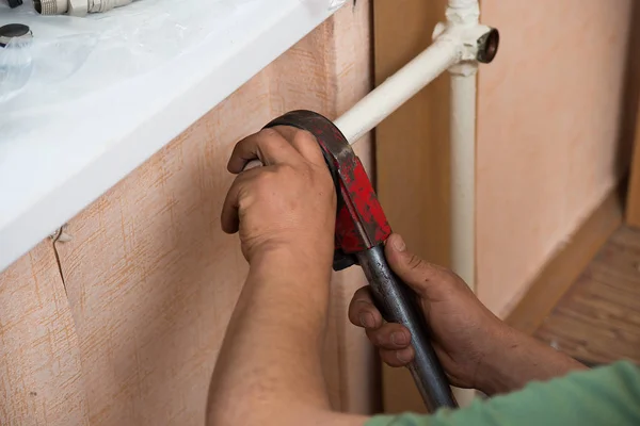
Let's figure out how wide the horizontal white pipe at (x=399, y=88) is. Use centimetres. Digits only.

3

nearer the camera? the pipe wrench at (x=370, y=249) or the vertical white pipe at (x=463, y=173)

pipe wrench

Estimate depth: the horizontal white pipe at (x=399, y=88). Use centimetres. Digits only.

138

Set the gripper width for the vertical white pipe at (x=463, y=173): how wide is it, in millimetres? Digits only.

25

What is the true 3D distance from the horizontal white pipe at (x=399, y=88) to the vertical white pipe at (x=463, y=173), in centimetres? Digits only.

21

